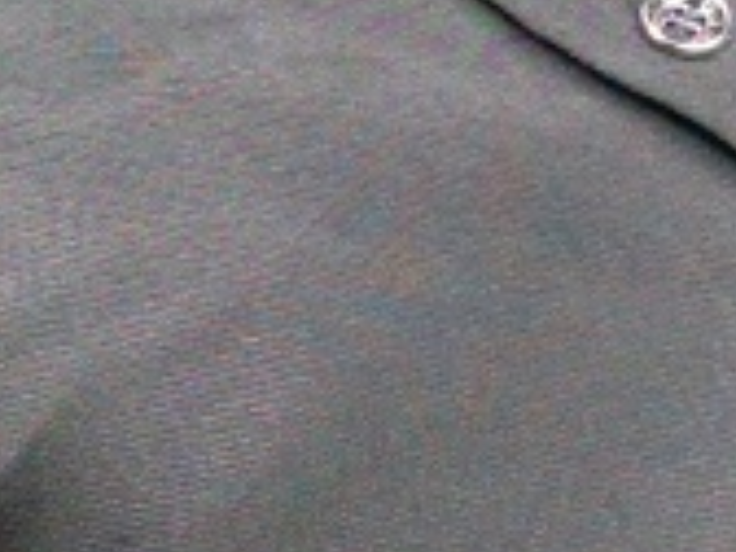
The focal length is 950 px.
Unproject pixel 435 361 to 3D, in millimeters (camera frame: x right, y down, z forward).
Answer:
(7, 9, 101)

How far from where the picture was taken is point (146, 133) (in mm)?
114

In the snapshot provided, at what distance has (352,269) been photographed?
0.106m

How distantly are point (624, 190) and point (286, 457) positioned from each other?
5.0 cm

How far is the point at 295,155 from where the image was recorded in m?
0.113

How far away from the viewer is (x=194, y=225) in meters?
0.108

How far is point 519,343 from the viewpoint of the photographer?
0.102 metres

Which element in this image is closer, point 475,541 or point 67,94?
point 475,541

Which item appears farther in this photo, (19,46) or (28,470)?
(19,46)

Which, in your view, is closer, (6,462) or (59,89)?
(6,462)

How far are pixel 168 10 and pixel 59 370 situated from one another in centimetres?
5.0

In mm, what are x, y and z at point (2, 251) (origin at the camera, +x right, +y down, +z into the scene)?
(-41, -3, 107)

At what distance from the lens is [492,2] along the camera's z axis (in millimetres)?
123

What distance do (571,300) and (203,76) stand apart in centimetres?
5.2

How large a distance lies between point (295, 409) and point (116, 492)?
0.78 inches

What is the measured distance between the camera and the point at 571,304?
0.104 meters

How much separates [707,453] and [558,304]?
0.071 ft

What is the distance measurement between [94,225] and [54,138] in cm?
1.4

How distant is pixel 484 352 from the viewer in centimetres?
10.2

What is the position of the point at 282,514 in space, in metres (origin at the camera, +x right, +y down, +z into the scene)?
(-0.008, 0.024, 0.093)

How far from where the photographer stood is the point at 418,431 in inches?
3.83
